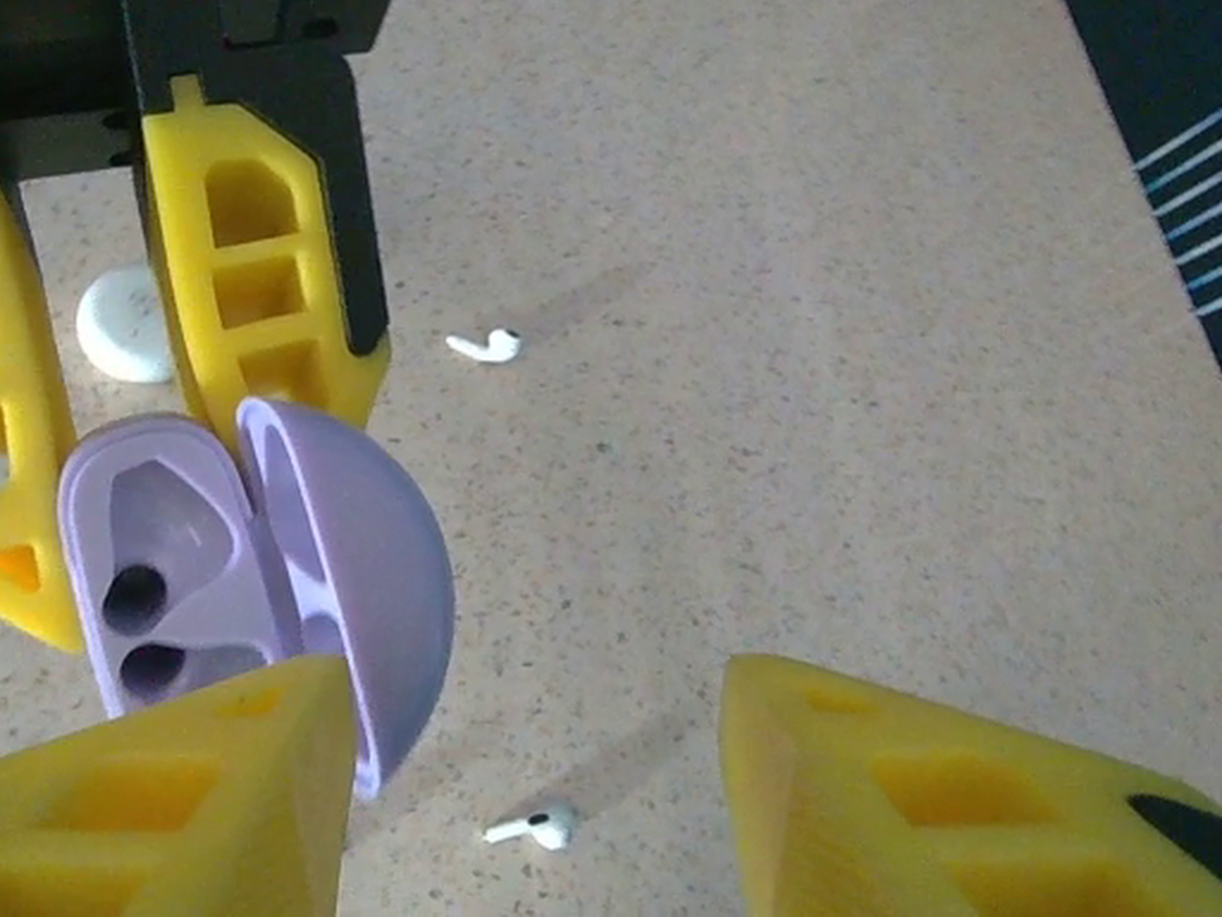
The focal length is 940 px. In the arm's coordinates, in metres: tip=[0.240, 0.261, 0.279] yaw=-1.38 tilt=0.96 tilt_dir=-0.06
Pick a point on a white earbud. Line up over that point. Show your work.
White earbud: pixel (490, 349)
Spot straight below the gripper: (279, 777)
Error right in the picture ≈ 0.073 m
Error up in the picture ≈ 0.173 m
Picture right, in the arm's axes = (cos(yaw), sin(yaw)) = (cos(-1.38), sin(-1.38)) = (0.190, -0.982)
Picture up, in the arm's axes = (-sin(yaw), cos(yaw)) = (0.982, 0.190)
Move = error right × picture right + error up × picture up = 0.073 × (0.190, -0.982) + 0.173 × (0.982, 0.190) = (0.184, -0.039) m
Target = tip + move = (0.240, 0.261) + (0.184, -0.039) = (0.424, 0.222) m
Length of the move = √(0.184² + (-0.039)²) = 0.188 m
Lined up already (within 0.02 m)? 0.188 ≥ 0.02, so no
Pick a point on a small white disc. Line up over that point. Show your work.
Small white disc: pixel (127, 318)
Spot straight below the gripper: (279, 777)
Error right in the picture ≈ -0.075 m
Error up in the picture ≈ 0.159 m
Picture right, in the arm's axes = (cos(yaw), sin(yaw)) = (cos(-1.38), sin(-1.38)) = (0.190, -0.982)
Picture up, in the arm's axes = (-sin(yaw), cos(yaw)) = (0.982, 0.190)
Move = error right × picture right + error up × picture up = -0.075 × (0.190, -0.982) + 0.159 × (0.982, 0.190) = (0.142, 0.104) m
Target = tip + move = (0.240, 0.261) + (0.142, 0.104) = (0.382, 0.365) m
Length of the move = √(0.142² + 0.104²) = 0.176 m
Lined up already (within 0.02 m)? 0.176 ≥ 0.02, so no
